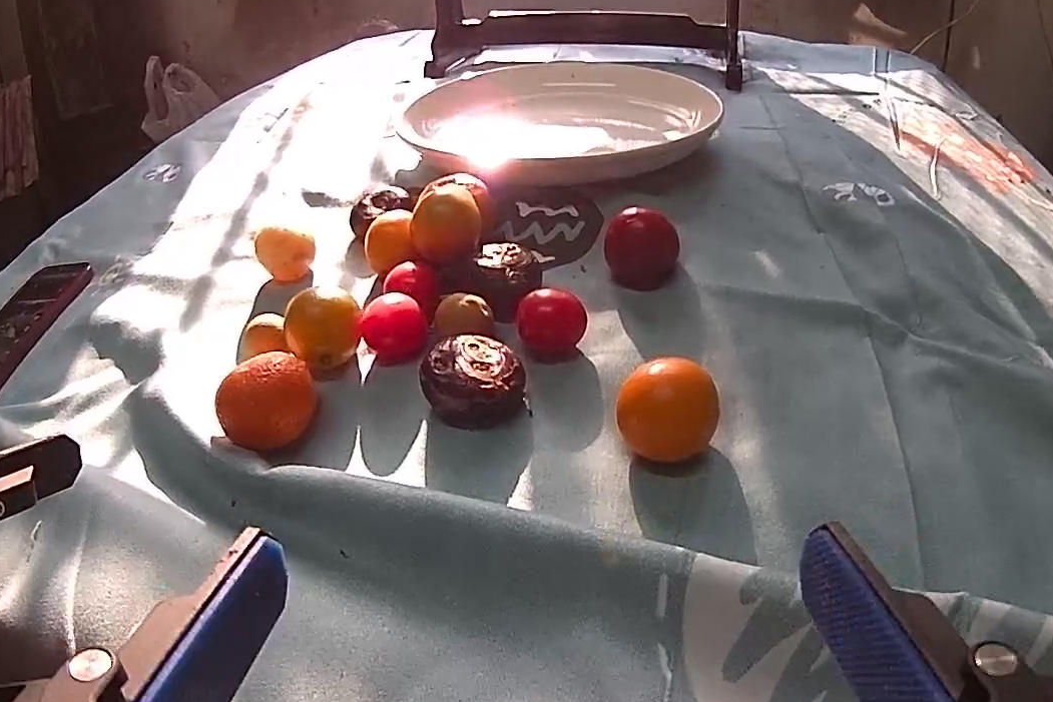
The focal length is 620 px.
- how far away is the phone at (45,296) from the camera in this shot
a: 35.1 centimetres
b: 69.4 centimetres
c: 137.0 centimetres
d: 270.6 centimetres
- a
- How wide is the smaller orange fruit at (668,410), for grasping purposes?
a: 3.7 centimetres
b: 7.9 centimetres
- a
- Which is nearest the camera out of the smooth orange at (324,319) and the white plate?
a: the white plate
b: the smooth orange
- b
